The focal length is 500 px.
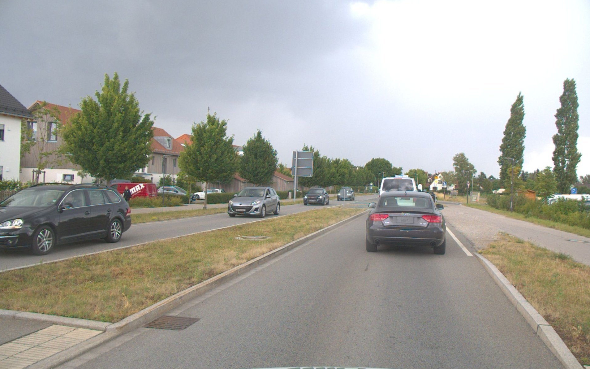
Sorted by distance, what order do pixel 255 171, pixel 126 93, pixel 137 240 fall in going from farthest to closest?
pixel 255 171, pixel 126 93, pixel 137 240

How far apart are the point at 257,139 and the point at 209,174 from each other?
1376cm

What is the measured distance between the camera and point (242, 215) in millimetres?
26353

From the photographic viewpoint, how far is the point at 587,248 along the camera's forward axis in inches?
552

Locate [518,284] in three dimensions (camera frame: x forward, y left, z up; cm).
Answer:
(740, -332, -141)

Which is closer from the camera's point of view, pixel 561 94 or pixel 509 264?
pixel 509 264

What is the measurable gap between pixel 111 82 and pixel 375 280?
72.0 ft

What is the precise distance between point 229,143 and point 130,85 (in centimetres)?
1165

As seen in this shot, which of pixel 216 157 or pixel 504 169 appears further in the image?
pixel 504 169

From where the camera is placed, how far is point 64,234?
11210 millimetres

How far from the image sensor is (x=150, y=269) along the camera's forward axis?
835cm

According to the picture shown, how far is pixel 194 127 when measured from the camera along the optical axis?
122 ft

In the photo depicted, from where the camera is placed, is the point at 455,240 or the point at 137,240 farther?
the point at 455,240

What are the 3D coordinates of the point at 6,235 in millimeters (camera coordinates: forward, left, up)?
(10041, 5762, -964)

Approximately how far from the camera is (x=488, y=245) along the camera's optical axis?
13.7 meters

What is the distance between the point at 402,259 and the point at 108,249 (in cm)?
672

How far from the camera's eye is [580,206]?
120ft

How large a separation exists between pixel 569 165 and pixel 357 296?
72.7 meters

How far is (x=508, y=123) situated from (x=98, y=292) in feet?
247

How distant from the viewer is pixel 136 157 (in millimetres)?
24800

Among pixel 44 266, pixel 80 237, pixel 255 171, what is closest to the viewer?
pixel 44 266

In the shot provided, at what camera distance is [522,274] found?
27.5ft

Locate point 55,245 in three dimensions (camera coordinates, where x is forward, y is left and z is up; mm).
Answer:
(10985, 5228, -1279)
